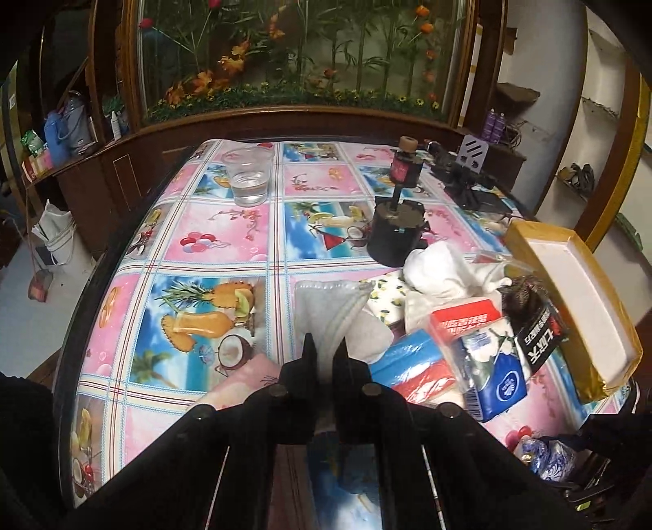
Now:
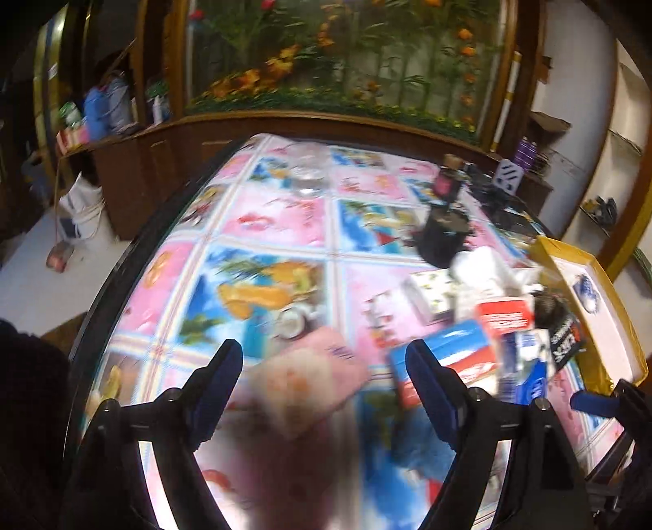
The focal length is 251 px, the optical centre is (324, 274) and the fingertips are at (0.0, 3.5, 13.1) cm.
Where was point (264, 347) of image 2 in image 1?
[207, 378]
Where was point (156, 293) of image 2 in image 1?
[109, 333]
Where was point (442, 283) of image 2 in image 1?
[393, 289]
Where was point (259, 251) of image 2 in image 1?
[201, 274]
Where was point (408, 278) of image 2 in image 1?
[356, 285]
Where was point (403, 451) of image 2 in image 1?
[348, 478]
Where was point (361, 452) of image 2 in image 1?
[310, 482]
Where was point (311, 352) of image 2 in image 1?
[244, 385]
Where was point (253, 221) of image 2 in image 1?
[196, 241]
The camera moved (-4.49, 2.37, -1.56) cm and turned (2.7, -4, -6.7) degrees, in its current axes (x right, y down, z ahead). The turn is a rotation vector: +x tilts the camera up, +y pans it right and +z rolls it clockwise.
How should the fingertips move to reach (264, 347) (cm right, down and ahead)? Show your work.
Match in image 1: (207, 378)
Lens distortion: too large to triangulate
Depth ≈ 19.7 cm
Right of the camera ≈ -5.0 cm
Down from the camera ≈ 6.0 cm
Offset = (right, down, depth) − fingertips = (-5.0, 6.0, 19.7) − (0.0, 3.5, 13.1) = (-5.0, 2.5, 6.6) cm
Between the fingers? no
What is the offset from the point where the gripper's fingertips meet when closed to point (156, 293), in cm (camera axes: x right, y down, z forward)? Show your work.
Match in image 1: (109, 333)
Lens distortion: too large to triangulate
Depth ≈ 20.7 cm
Right of the camera ≈ -16.6 cm
Down from the camera ≈ 1.9 cm
Offset = (right, down, depth) − fingertips = (-16.6, 1.9, 20.7) − (0.0, 3.5, 13.1) = (-16.6, -1.6, 7.6) cm
Between the fingers? no
